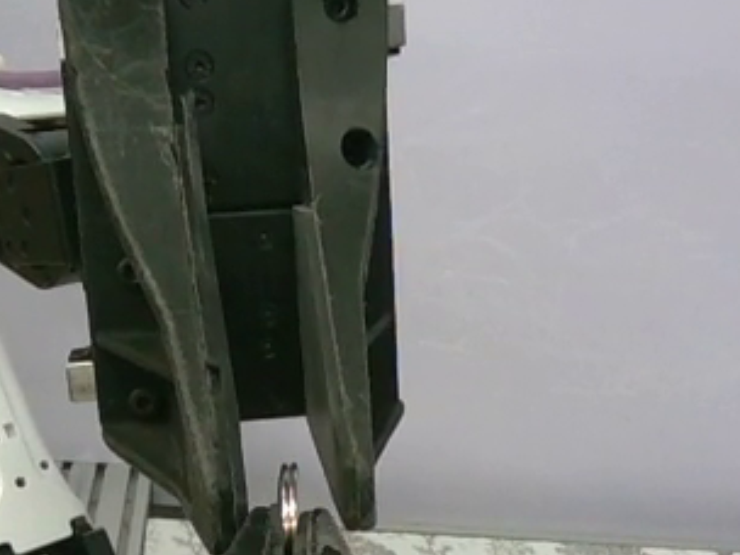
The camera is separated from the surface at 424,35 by 0.723 m.
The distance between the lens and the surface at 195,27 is 0.205 m.
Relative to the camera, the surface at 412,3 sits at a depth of 0.714 m.
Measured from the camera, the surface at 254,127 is 0.210 m away.
